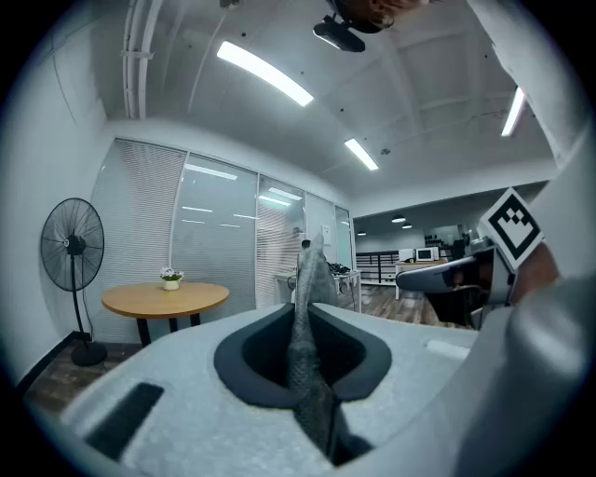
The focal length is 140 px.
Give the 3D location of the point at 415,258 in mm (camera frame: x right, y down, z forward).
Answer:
(2472, 522, 2409)

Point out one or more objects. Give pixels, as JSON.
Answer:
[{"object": "fan", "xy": [72, 247]}, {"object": "dust bag", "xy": [306, 326]}, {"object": "round table", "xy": [166, 299]}]

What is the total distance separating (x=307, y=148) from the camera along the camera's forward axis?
315.0 centimetres

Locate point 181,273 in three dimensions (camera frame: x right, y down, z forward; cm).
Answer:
(-102.7, 35.2, 100.7)

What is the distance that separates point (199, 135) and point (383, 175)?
4600 millimetres

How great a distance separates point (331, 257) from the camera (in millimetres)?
3316

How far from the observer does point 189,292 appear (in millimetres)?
907

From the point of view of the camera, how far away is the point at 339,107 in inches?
81.24

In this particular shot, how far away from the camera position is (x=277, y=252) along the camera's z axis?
227.0 centimetres

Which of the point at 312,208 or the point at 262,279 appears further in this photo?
the point at 312,208

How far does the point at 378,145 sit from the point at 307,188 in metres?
2.153

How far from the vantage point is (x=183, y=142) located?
1394 millimetres

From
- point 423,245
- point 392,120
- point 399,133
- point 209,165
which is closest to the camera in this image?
point 209,165

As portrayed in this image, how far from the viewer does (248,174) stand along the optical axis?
206.4cm

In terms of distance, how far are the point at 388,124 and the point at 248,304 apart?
428.1 centimetres

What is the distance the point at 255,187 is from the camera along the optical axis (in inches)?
84.16

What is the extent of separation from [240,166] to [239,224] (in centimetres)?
91.4

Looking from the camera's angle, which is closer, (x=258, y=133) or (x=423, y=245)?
(x=258, y=133)
